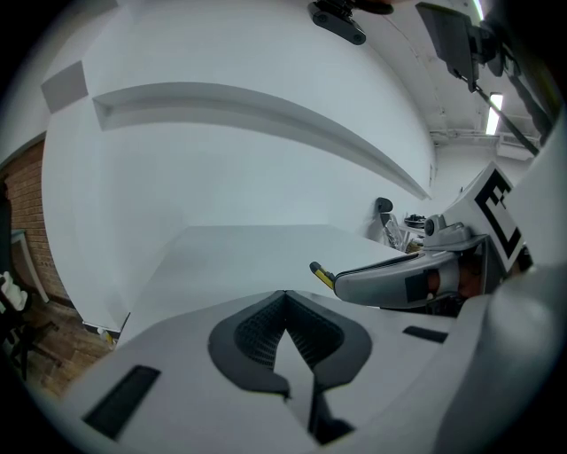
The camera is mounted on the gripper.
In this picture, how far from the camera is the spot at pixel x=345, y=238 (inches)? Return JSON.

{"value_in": 28.1}

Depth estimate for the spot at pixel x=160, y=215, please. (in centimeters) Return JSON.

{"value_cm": 56.5}

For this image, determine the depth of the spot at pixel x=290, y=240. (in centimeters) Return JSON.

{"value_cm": 61.6}

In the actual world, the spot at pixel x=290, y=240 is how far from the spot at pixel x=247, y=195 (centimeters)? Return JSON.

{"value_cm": 36.7}

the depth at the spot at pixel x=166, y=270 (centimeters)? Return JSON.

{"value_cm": 27.7}

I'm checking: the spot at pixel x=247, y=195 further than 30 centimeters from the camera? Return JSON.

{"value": true}

